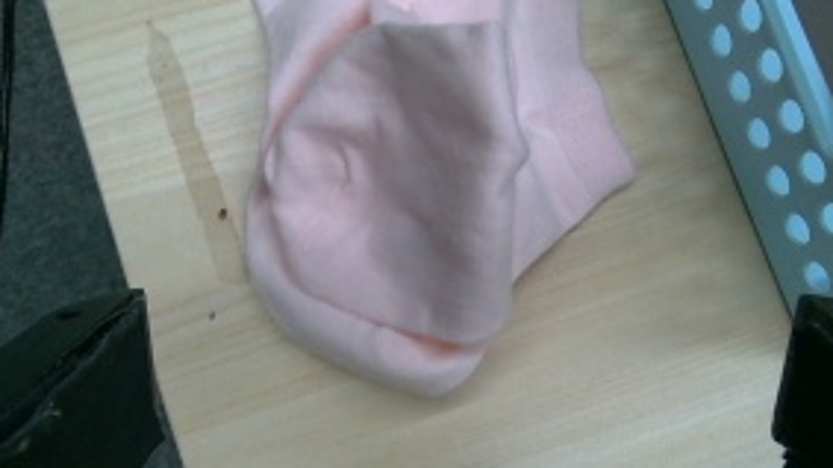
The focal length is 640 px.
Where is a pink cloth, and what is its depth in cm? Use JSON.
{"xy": [442, 148], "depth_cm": 17.5}
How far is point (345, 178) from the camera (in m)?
0.192
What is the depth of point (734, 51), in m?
0.185
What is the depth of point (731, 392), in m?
0.205
